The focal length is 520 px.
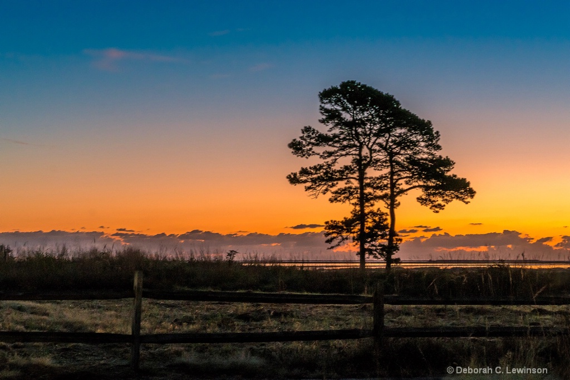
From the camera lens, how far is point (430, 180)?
30.2 m

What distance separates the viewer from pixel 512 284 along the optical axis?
1792 cm

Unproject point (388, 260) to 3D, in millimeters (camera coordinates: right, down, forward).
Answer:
(5866, 4000, 29359)

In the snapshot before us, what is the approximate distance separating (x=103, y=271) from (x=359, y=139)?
55.3ft

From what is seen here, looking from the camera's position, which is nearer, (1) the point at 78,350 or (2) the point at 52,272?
(1) the point at 78,350

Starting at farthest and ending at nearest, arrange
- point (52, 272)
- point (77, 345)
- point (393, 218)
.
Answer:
point (393, 218), point (52, 272), point (77, 345)

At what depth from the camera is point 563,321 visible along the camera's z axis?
10625mm

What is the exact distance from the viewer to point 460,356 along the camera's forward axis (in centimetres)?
981

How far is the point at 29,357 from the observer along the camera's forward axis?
10156 mm

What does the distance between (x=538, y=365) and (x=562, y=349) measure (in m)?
0.69

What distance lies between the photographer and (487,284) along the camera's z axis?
18.2 m

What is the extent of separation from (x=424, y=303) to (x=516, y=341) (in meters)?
1.90

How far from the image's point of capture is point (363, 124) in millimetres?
29797

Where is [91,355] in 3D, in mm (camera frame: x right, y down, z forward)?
(-4071, 3473, 10875)

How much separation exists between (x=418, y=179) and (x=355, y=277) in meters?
12.2

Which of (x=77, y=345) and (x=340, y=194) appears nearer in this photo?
(x=77, y=345)

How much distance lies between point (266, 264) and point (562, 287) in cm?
1140

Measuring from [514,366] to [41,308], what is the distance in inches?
512

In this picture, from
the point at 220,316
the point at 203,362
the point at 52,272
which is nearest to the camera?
the point at 203,362

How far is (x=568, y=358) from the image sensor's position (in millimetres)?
8875

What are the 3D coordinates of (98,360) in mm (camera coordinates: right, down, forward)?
(-3741, 3428, 10383)

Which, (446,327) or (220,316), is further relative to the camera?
(220,316)

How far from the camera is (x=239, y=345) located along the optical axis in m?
11.4
